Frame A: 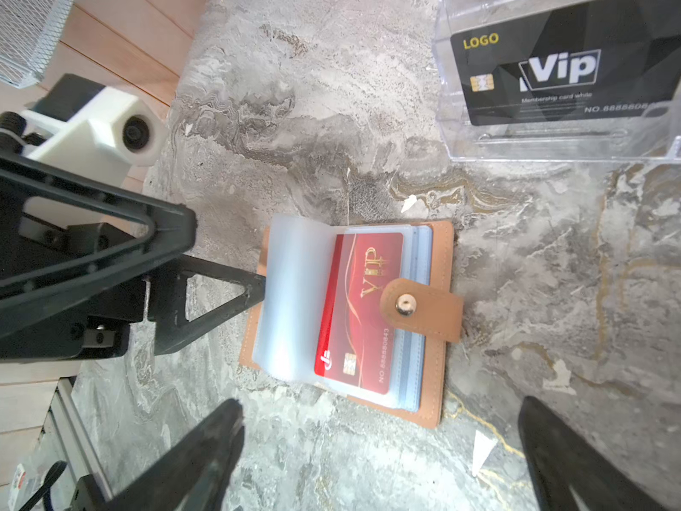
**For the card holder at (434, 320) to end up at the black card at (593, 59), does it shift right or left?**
right

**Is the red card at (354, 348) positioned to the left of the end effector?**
yes

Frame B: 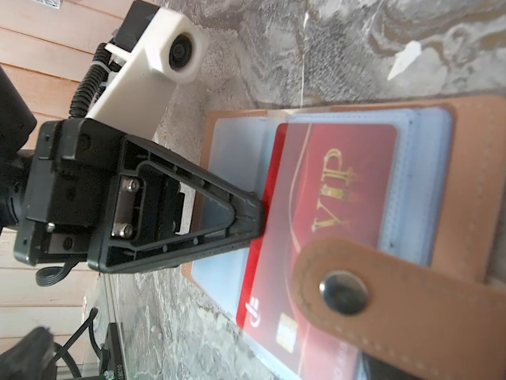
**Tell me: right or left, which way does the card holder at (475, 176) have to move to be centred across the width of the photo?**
left

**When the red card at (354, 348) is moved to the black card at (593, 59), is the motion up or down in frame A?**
up

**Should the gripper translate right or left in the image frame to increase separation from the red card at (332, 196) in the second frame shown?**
left

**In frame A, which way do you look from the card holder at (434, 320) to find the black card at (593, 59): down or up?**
up

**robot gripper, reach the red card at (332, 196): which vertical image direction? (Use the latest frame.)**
up

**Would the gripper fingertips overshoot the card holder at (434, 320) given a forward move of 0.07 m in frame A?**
yes

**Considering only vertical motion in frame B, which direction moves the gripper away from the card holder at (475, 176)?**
down

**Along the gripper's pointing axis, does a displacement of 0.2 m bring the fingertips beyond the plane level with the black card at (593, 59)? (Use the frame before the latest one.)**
yes

